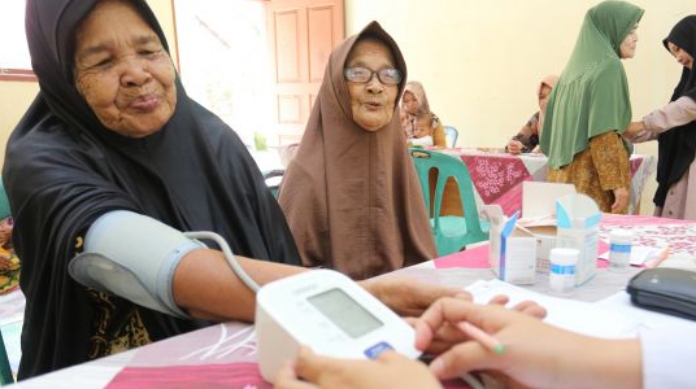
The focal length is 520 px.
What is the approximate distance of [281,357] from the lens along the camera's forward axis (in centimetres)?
47

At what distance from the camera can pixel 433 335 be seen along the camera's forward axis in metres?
0.49

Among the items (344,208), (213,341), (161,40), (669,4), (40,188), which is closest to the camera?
(213,341)

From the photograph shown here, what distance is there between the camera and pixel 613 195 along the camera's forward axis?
2.42 m

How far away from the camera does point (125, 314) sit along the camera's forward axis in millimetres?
809

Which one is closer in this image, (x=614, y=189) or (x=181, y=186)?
(x=181, y=186)

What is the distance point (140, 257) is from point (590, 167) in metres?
2.26

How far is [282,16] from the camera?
18.7 ft

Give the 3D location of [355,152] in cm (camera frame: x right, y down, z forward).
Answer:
(2, -11, 140)

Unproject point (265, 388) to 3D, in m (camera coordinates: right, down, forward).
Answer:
(-0.08, 0.19, 0.51)

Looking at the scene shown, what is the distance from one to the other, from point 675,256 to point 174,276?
88cm

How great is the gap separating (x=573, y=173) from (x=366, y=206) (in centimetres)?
145

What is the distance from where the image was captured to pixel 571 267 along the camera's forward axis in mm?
782

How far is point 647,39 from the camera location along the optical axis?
3786 millimetres

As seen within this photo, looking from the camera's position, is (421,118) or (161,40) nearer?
(161,40)

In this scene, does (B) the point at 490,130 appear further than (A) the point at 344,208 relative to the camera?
Yes

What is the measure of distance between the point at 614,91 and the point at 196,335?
7.32 feet

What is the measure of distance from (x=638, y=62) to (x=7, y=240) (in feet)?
14.8

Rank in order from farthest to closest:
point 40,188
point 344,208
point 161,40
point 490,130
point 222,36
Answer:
point 222,36, point 490,130, point 344,208, point 161,40, point 40,188

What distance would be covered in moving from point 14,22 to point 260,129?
9.32ft

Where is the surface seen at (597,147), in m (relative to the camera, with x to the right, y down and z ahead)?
(1.12, -0.21, 2.33)

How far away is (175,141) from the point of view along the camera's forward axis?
3.34 feet

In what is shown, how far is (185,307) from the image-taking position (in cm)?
67
